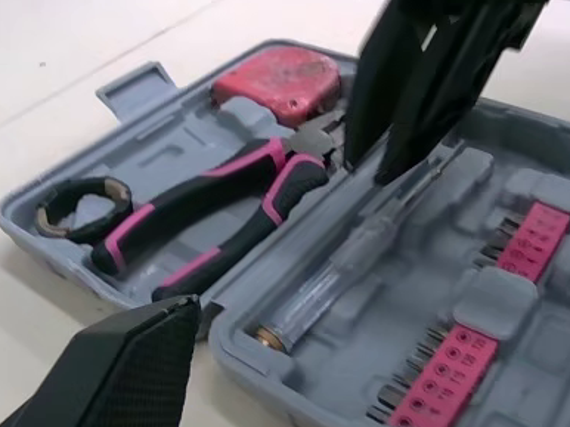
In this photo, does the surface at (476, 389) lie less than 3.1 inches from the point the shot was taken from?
No.

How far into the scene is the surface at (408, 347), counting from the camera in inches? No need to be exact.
7 inches.

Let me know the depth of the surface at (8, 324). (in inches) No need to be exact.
9 inches.

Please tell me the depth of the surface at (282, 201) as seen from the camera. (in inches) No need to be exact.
10 inches.

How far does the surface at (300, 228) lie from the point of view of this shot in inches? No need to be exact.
9 inches.

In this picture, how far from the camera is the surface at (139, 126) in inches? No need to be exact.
12 inches.

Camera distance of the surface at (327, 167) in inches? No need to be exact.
11 inches.

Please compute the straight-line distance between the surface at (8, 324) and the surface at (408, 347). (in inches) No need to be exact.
6 inches.

